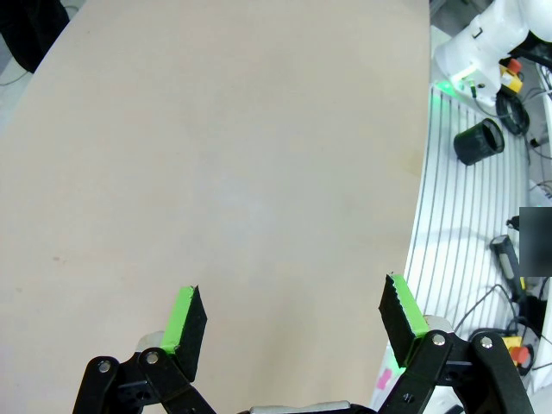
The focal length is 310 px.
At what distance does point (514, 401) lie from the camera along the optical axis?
0.192ft

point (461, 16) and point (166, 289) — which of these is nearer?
point (166, 289)

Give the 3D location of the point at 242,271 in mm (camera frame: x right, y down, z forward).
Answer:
(-38, 69, 359)

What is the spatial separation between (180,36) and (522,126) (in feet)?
3.085

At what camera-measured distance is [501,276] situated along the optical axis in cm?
61.1

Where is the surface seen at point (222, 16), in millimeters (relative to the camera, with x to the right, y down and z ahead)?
(-84, -308, 424)

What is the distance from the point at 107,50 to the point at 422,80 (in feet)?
1.715

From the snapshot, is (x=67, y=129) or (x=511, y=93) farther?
(x=511, y=93)

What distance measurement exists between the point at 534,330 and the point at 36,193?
3.467 feet

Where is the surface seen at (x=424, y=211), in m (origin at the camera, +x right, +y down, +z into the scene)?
(0.305, 0.000, 0.592)

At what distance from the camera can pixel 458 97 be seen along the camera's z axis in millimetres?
671

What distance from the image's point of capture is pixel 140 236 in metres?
0.342

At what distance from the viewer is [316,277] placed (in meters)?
0.375

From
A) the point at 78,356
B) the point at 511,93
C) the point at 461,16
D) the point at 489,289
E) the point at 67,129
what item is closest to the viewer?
the point at 78,356

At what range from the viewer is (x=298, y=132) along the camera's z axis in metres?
0.408

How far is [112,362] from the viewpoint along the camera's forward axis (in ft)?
0.280

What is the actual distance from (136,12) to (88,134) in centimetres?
22.7

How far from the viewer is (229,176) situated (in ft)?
1.238

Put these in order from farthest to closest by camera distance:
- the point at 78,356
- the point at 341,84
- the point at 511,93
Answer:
the point at 511,93 > the point at 341,84 > the point at 78,356

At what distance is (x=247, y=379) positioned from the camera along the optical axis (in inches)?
13.15

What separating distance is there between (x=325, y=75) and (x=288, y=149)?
142 mm

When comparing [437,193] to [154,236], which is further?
[437,193]

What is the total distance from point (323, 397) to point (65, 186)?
420 mm
